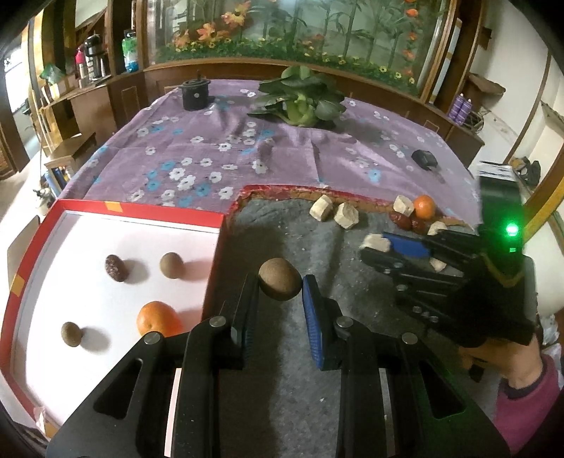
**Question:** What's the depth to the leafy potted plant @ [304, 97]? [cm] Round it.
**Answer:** 33 cm, roughly.

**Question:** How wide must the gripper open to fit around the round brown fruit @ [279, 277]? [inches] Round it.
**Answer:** Around 1 in across.

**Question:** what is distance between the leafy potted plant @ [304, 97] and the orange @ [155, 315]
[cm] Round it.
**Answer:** Just about 38 cm.

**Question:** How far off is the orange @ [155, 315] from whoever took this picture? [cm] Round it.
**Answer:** It's about 12 cm away.

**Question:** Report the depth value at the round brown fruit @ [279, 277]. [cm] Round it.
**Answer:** 11 cm from the camera.

